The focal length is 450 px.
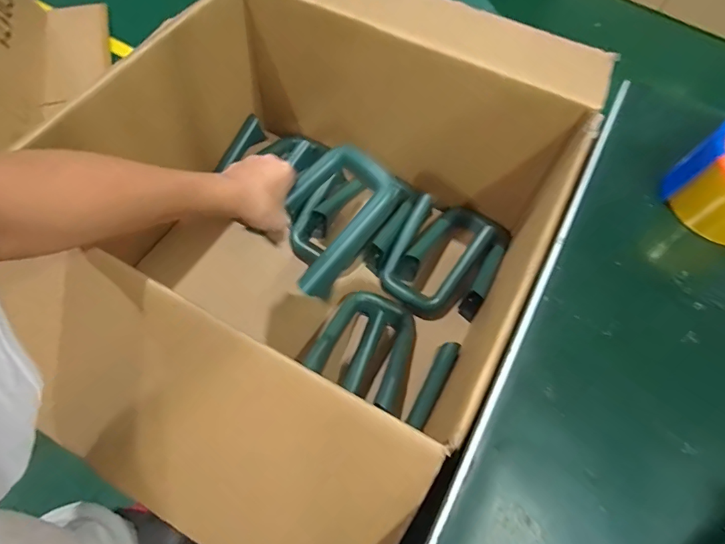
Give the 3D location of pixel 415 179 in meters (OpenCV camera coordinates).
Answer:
(0.085, -0.149, 0.733)

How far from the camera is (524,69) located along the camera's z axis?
65.3cm

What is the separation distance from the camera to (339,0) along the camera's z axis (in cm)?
62.2

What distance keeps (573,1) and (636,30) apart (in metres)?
0.27

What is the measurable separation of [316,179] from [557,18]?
69.82 inches

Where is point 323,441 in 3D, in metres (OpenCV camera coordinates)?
(-0.031, 0.133, 0.361)

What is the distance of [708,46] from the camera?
1632 millimetres

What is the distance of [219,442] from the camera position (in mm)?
373

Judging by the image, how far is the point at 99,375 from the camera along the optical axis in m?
0.41

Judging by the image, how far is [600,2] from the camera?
5.480 feet

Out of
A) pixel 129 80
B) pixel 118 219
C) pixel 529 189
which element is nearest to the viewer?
pixel 118 219

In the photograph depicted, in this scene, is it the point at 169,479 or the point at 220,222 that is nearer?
the point at 169,479

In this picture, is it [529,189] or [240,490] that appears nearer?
[240,490]

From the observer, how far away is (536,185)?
609 mm

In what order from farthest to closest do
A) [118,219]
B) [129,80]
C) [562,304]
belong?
1. [129,80]
2. [562,304]
3. [118,219]

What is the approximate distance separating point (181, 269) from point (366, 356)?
1.005ft

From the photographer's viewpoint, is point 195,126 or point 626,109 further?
point 626,109

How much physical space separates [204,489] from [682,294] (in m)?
0.43

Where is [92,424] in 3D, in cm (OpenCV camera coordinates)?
(-24.9, 14.0, 41.7)

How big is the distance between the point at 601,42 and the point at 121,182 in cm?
192.1

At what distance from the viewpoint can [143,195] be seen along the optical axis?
0.35 m

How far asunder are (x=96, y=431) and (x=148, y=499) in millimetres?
80

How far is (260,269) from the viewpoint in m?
0.69
